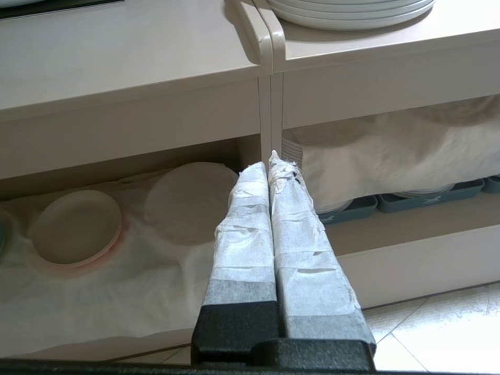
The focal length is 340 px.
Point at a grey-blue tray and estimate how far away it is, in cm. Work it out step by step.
Pixel: (392, 203)
Endpoints: (378, 204), (481, 188)
Size in the image = √((481 - 378)² + (204 - 188)²) = 104 px
True size ≈ 25.9 cm
Distance from the camera = focal length · true size / size in the image = 340 · 25.9 / 104 = 84.7 cm
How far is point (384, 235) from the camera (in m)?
0.765
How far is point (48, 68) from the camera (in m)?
0.398
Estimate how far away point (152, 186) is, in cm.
83.4
